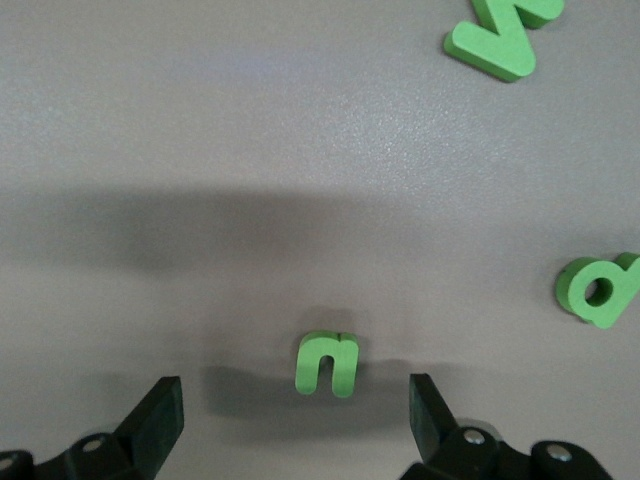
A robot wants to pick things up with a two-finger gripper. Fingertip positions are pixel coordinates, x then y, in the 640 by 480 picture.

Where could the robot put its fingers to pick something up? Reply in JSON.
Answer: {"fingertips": [[268, 357], [382, 361]]}

